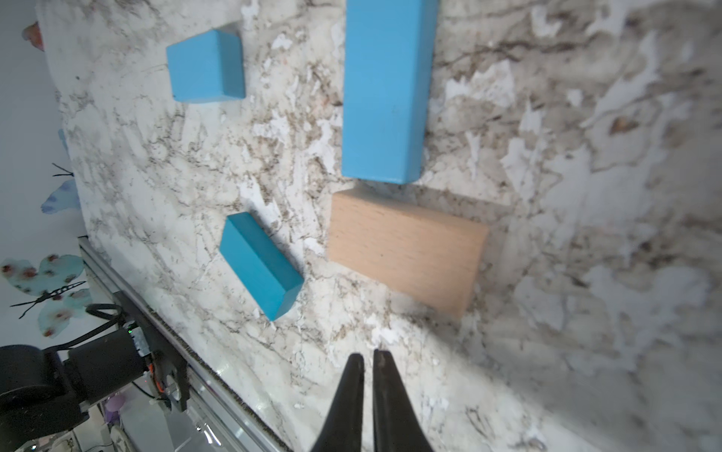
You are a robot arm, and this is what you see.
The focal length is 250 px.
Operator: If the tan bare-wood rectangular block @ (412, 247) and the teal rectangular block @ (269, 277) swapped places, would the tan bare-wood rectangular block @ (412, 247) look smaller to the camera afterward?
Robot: Yes.
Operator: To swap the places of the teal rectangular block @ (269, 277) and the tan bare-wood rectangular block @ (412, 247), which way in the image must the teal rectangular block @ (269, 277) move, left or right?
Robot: Right.
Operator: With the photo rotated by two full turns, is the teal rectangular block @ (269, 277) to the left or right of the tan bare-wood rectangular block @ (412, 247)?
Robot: Left.
